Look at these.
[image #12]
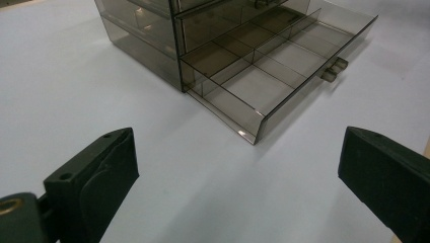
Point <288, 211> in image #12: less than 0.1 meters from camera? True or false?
false
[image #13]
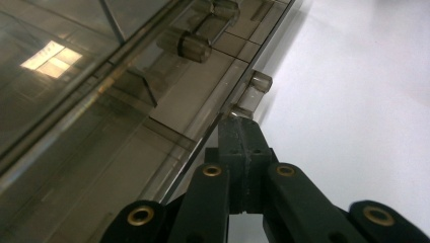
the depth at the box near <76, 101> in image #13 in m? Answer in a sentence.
The box near <76, 101> in image #13 has a depth from the camera of 0.055 meters.
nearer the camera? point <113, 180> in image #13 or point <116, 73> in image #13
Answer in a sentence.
Weighing point <113, 180> in image #13 against point <116, 73> in image #13 for camera distance, the nearer is point <116, 73> in image #13.
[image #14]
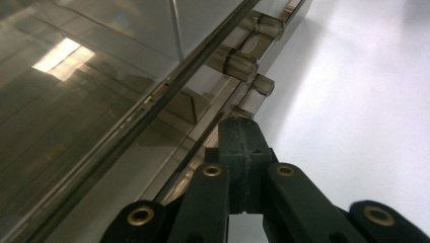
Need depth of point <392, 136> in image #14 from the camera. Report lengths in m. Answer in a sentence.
From where the picture was taken, point <392, 136> in image #14 is about 0.132 meters away.
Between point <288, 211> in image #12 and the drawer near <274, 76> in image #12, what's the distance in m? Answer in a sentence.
The actual distance between point <288, 211> in image #12 and the drawer near <274, 76> in image #12 is close to 0.135 meters.
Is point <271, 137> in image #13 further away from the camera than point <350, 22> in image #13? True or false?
false
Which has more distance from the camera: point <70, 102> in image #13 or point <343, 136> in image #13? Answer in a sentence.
Between point <343, 136> in image #13 and point <70, 102> in image #13, the greater distance from the camera belongs to point <343, 136> in image #13.
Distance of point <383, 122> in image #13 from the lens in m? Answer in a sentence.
The range from the camera to point <383, 122> in image #13 is 0.134 meters.
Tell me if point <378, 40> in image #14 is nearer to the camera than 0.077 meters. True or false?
false
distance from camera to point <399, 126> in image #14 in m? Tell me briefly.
The camera depth at point <399, 126> in image #14 is 0.135 meters.
